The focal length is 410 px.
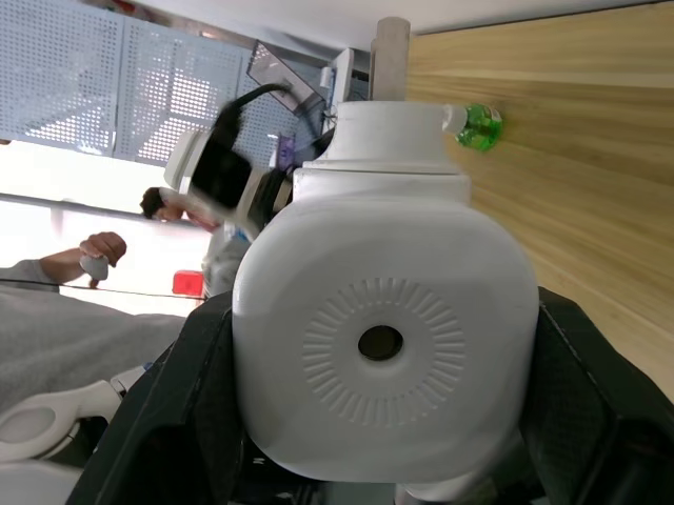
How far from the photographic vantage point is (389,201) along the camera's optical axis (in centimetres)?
7.2

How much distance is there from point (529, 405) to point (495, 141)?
38.6cm

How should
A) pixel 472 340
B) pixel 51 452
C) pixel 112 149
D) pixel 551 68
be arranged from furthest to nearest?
1. pixel 112 149
2. pixel 551 68
3. pixel 51 452
4. pixel 472 340

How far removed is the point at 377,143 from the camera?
74mm

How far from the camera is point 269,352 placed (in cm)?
7.4

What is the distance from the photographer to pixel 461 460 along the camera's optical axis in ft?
0.259

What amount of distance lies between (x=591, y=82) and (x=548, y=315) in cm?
33.1

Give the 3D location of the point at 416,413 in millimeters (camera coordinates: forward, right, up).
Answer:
(78, 15, -30)

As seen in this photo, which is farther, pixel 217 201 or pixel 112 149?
pixel 112 149

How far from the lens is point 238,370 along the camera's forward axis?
3.01 inches

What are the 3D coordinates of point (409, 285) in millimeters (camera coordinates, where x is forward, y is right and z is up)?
(71, 13, -5)

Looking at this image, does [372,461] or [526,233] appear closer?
[372,461]

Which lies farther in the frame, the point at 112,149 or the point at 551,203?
the point at 112,149

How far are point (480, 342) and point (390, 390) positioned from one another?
0.062ft

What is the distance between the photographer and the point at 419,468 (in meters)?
0.080

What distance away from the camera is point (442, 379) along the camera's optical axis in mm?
76

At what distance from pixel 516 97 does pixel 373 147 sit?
15.31 inches

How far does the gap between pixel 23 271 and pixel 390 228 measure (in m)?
1.074

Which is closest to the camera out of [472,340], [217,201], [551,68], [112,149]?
[472,340]

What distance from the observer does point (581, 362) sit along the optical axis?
6.3 cm

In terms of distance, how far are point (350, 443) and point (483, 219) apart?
0.160ft

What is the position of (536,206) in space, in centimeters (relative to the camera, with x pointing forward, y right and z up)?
(35.8, 17.6, 4.2)

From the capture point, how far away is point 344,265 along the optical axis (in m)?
0.070
